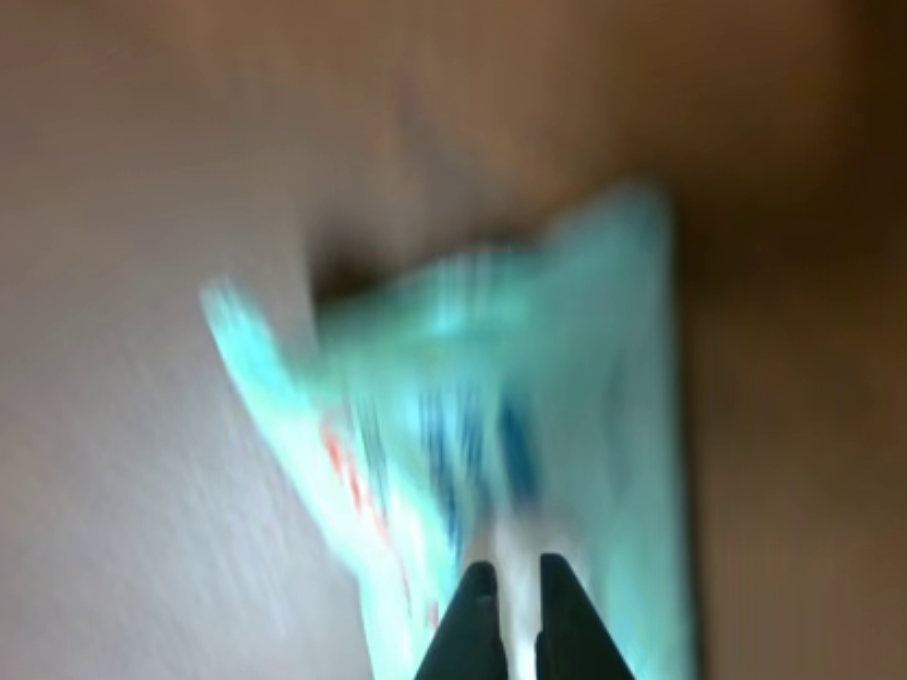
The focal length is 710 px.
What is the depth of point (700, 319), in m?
0.15
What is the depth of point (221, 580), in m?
0.16
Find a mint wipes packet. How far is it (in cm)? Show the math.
Position in the image: (476, 399)
Endpoints: (295, 492), (680, 466)
Apparent size = sqrt((680 - 295)^2 + (492 - 466)^2) = 386 px
Actual size ≈ 8.5 cm
Depth = focal length * actual size / apparent size = 710 * 8.5 / 386 = 15.6 cm
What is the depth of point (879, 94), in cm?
13.8
